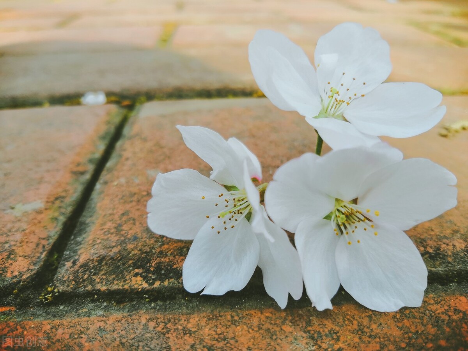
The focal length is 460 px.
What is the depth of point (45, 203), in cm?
10.1
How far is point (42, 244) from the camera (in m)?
0.09
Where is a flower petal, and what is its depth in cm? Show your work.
Pixel: (397, 110)
Opposite edges: (344, 115), (444, 106)
Size in pixels = sqrt((444 - 344)**2 + (115 - 106)**2) = 100 px
Physical size ~ 1.9 cm
Depth = focal length * physical size / size in pixels = 460 * 1.9 / 100 = 8.7 cm
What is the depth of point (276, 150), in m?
0.12
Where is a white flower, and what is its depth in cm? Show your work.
Pixel: (342, 86)
Opposite edges: (248, 52), (439, 119)
Size in pixels = sqrt((439 - 248)**2 + (119 - 52)**2) = 202 px
Physical size ~ 4.0 cm
Depth = focal length * physical size / size in pixels = 460 * 4.0 / 202 = 9.1 cm
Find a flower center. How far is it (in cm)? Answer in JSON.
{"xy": [351, 220], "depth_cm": 8.3}
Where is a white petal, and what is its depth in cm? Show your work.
Pixel: (278, 261)
Opposite edges: (261, 207), (285, 306)
Size in pixels = sqrt((285 - 261)**2 + (306 - 207)**2) = 102 px
Physical size ~ 1.7 cm
Depth = focal length * physical size / size in pixels = 460 * 1.7 / 102 = 7.7 cm
